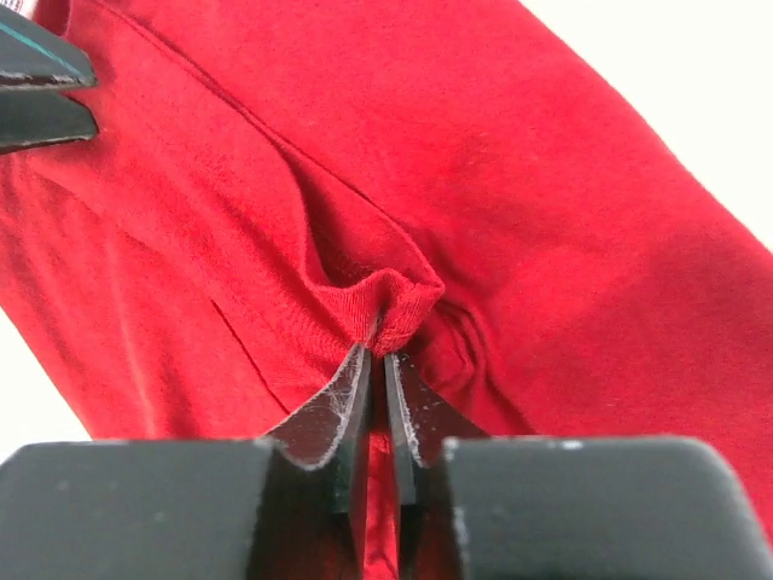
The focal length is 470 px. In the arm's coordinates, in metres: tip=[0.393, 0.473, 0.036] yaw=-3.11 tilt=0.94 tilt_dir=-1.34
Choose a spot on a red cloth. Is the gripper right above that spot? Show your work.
Red cloth: pixel (307, 168)
Spot straight below the gripper: (378, 357)
Offset right in the picture ≈ -0.022 m
Offset up in the picture ≈ 0.062 m
Picture right, in the arm's axes = (cos(yaw), sin(yaw)) = (cos(-3.11), sin(-3.11)) = (-1.000, -0.032)
Picture up, in the arm's axes = (-sin(yaw), cos(yaw)) = (0.032, -1.000)
Move = offset right × picture right + offset up × picture up = -0.022 × (-1.000, -0.032) + 0.062 × (0.032, -1.000) = (0.024, -0.061) m
New position = tip + move = (0.393, 0.473) + (0.024, -0.061) = (0.417, 0.412) m
Length of the move = √(0.024² + (-0.061)²) = 0.066 m
Lined up (within 0.02 m)? 0.066 ≥ 0.02, so no
